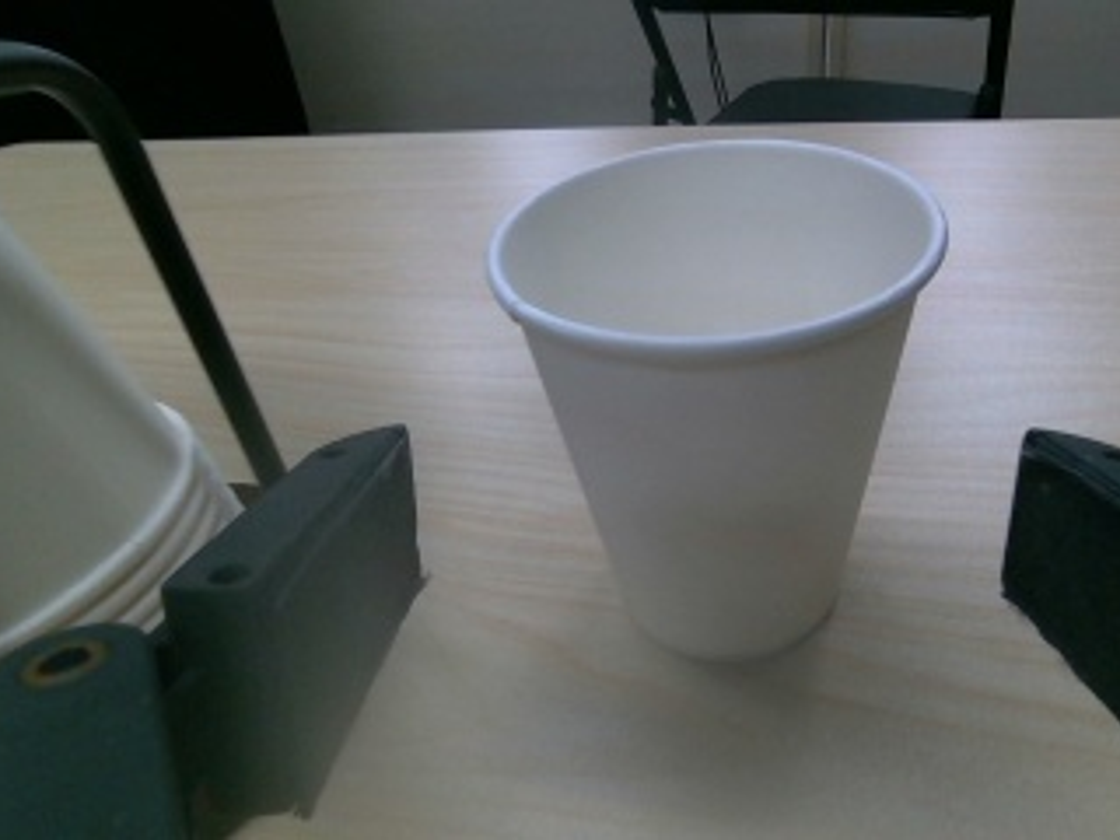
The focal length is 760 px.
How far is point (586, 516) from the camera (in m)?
0.203
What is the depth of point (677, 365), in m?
0.105
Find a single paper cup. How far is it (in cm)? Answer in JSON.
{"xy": [719, 383], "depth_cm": 10.6}
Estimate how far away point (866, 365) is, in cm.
11.4
